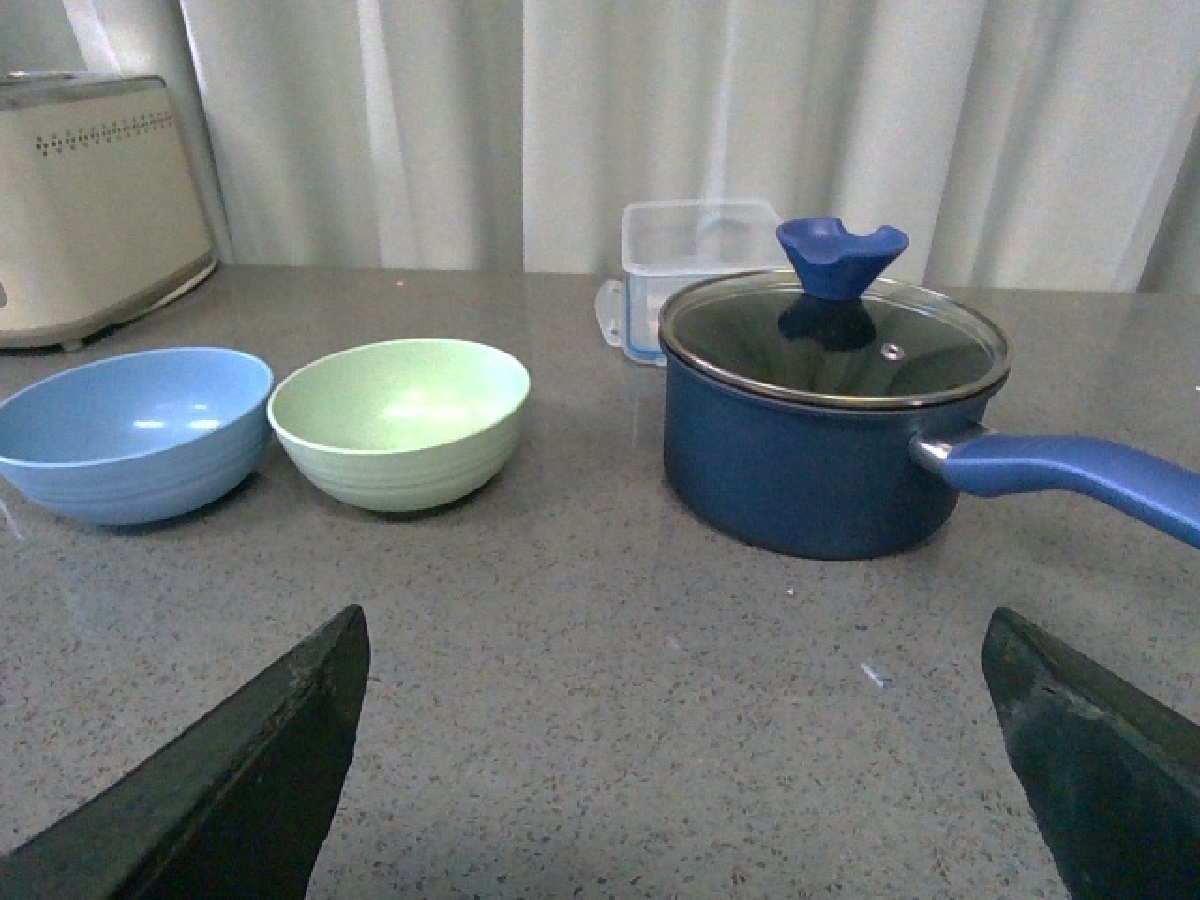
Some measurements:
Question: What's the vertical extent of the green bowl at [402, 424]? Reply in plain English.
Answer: I'd say 0.057m.

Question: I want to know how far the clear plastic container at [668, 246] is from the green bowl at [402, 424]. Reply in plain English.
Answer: That's roughly 0.389m.

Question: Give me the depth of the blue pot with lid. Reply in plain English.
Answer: Looks like 0.311m.

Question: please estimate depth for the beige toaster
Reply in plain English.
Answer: Looks like 0.592m.

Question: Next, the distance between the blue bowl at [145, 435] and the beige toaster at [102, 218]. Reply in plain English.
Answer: 0.276m

